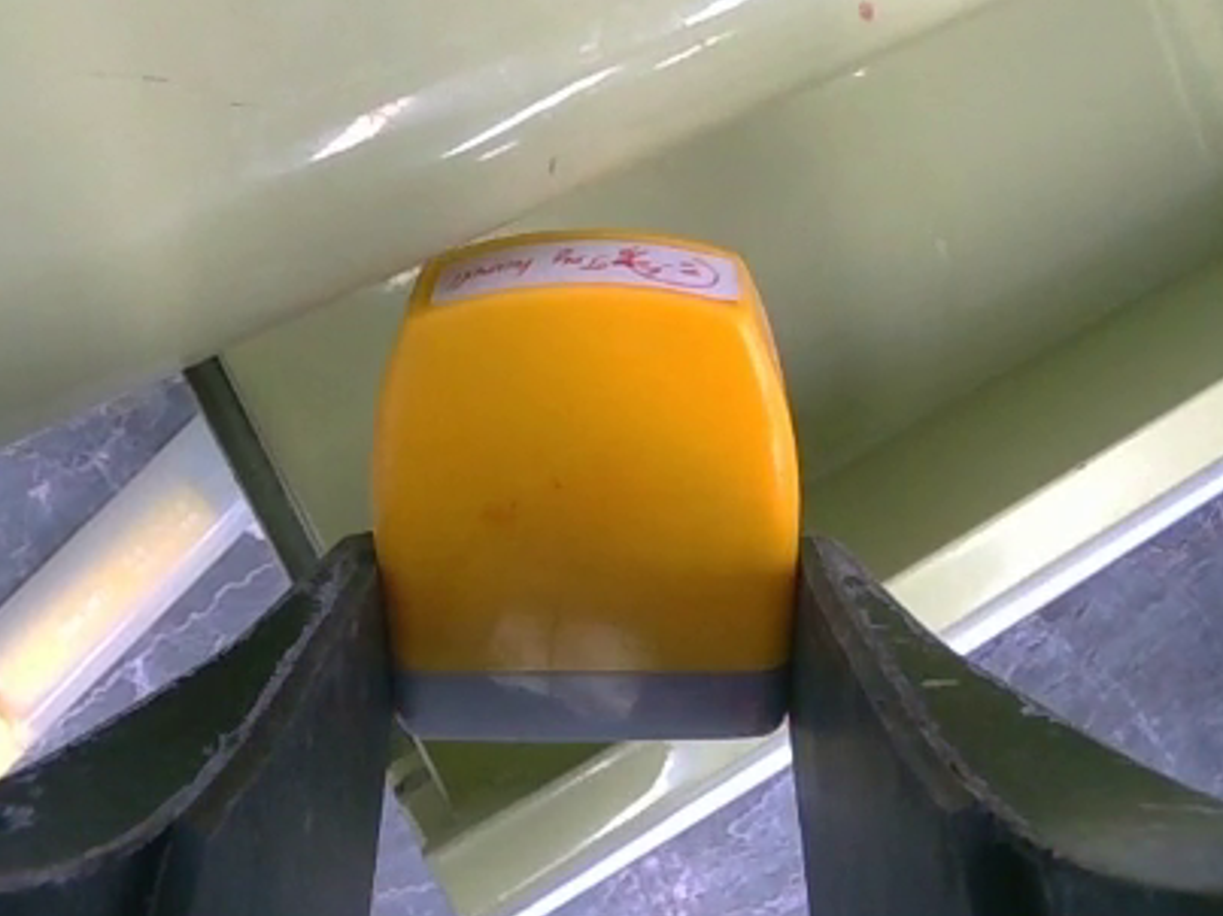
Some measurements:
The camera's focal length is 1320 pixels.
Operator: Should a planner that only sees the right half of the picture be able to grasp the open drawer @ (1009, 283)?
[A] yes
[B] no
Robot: A
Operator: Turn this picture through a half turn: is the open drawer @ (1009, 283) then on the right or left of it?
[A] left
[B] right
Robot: A
